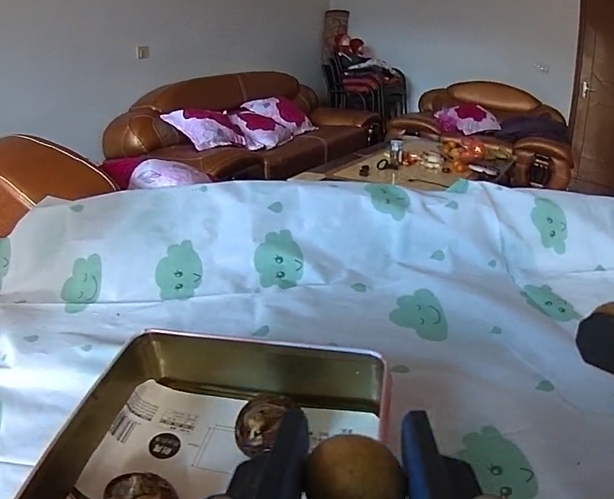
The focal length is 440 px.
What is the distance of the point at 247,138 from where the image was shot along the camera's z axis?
2636 mm

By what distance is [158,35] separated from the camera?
2.691 meters

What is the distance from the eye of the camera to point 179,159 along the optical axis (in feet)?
7.238

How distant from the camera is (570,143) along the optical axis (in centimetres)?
345.6

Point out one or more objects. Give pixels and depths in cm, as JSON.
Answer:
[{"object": "round yellow-brown fruit", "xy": [356, 487], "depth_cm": 9.1}, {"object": "open metal tin", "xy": [252, 345], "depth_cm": 23.7}]

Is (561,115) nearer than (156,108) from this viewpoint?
No

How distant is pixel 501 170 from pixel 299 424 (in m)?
2.263

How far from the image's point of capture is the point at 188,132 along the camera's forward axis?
2.454 metres

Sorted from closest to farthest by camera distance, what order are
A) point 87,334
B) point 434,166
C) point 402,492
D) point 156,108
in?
point 402,492
point 87,334
point 434,166
point 156,108

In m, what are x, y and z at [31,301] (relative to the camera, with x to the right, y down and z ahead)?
(-0.265, 0.039, 0.359)

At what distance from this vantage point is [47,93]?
2.107 meters

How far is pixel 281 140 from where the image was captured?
9.353ft

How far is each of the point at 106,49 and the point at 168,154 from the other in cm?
92.0

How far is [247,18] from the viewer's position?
338.5cm

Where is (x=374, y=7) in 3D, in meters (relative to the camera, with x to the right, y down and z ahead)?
(0.647, -2.640, 4.187)

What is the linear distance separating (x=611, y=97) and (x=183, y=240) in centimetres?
454.4

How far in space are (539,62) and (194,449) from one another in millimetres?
4544

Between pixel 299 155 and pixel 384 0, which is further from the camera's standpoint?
pixel 384 0
